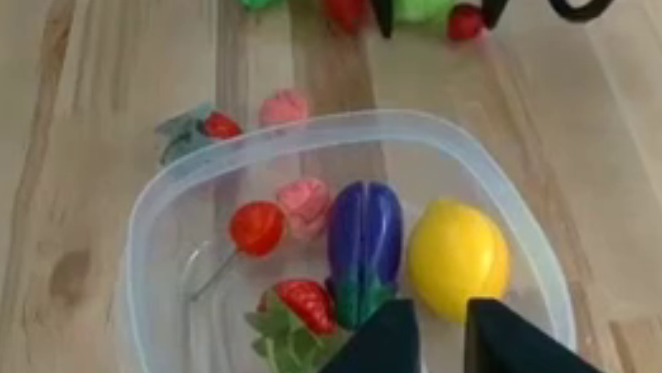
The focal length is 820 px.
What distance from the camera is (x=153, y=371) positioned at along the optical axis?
1.183ft

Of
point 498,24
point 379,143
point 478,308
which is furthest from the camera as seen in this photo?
point 498,24

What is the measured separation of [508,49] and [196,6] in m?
0.204

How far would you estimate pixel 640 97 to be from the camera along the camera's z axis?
474mm

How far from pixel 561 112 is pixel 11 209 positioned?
30.5 centimetres

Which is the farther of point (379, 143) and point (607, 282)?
point (379, 143)

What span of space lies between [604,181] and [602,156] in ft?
0.063

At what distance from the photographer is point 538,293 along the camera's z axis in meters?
0.374

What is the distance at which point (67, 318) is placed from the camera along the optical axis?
38.4 cm

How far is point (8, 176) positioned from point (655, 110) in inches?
14.27

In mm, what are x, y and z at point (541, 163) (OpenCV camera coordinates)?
(114, -12, 440)

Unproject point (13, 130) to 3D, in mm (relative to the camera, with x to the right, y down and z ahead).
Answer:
(-178, -31, 470)

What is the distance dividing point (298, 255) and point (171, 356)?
0.074 m

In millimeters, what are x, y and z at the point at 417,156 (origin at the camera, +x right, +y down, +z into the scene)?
(46, -16, 435)

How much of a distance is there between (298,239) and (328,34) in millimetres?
173

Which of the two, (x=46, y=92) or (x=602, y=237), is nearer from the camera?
(x=602, y=237)

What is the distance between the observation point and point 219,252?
396 millimetres

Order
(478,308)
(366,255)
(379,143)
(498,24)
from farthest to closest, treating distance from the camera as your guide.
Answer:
(498,24), (379,143), (366,255), (478,308)

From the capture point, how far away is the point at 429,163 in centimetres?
43.0

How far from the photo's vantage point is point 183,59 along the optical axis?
50.7 centimetres

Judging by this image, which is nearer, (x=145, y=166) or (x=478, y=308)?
(x=478, y=308)

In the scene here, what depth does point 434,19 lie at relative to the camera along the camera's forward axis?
50.9 cm

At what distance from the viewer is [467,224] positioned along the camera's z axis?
35.2cm
